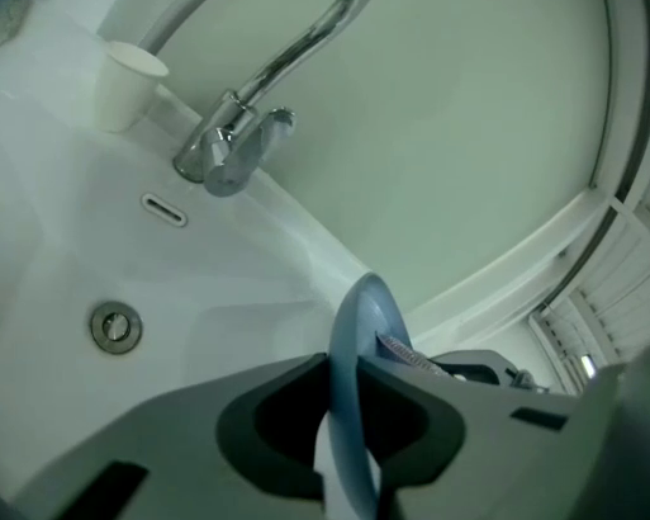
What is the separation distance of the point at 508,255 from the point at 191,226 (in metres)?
1.526

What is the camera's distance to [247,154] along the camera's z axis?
14.5 cm

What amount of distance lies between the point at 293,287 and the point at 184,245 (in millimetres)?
189

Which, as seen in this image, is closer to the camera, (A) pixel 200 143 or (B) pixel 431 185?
(A) pixel 200 143

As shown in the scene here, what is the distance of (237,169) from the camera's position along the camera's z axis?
15.5 cm

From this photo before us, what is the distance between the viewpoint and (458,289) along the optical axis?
1.072 m

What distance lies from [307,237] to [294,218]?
4.9cm

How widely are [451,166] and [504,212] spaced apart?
491 millimetres

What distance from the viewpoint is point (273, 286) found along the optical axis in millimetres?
310

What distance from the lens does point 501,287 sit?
2.982 feet

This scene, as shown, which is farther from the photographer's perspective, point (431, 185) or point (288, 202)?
point (431, 185)

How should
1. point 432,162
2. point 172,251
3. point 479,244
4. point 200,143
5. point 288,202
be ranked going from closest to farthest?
point 200,143 → point 172,251 → point 288,202 → point 432,162 → point 479,244

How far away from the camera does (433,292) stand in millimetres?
1072

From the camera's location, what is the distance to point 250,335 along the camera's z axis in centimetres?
29.7

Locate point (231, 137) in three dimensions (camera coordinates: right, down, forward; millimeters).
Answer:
(-99, -128, 170)

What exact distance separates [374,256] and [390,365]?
63.7 centimetres

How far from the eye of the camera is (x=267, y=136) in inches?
5.36

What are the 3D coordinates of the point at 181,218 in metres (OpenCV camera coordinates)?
(-0.161, -0.046, 0.186)

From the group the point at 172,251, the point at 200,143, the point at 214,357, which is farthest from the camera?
the point at 214,357

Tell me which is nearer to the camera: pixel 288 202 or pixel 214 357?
pixel 214 357

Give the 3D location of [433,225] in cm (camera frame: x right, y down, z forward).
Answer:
(40.0, -13.0, 63.5)

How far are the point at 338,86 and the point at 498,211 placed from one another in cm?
82.5

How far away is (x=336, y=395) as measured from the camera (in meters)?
0.091
